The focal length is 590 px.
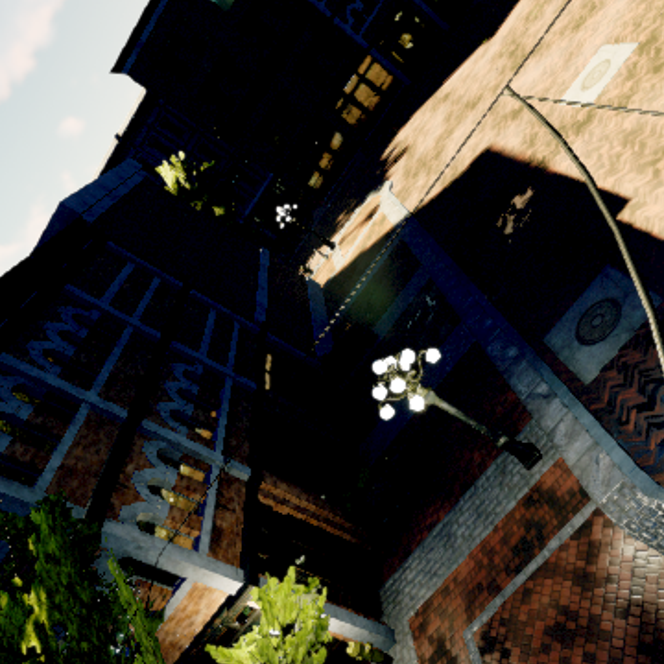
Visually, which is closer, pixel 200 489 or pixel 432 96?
pixel 200 489

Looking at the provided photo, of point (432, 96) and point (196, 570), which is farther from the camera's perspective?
point (432, 96)

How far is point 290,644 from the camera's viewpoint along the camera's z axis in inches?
312

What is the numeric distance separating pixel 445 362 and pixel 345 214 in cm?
2125

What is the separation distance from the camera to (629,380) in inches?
382

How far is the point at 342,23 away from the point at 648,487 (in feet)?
120

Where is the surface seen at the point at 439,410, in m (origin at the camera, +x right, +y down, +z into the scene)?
(2.71, 1.95, 14.34)

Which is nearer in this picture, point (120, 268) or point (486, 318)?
point (486, 318)

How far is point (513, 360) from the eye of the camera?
1271 centimetres

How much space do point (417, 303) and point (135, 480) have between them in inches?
422

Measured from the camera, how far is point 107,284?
55.4 feet

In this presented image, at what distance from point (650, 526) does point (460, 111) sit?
22.4m

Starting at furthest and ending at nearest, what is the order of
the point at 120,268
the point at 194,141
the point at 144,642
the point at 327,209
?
the point at 194,141, the point at 327,209, the point at 120,268, the point at 144,642

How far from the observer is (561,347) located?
38.4 ft

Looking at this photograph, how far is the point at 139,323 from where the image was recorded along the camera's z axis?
51.8ft

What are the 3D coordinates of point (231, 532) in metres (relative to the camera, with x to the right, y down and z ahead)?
(-1.87, 3.84, 11.45)

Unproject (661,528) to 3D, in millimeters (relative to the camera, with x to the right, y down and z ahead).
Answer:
(4592, 2740, 7704)

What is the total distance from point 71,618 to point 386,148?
32101 mm

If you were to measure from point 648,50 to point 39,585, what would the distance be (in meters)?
17.4

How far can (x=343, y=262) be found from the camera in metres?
29.2

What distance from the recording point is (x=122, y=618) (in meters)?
8.31

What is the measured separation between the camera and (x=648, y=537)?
25.6 ft

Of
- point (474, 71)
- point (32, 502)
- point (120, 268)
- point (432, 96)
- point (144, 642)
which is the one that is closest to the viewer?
point (144, 642)
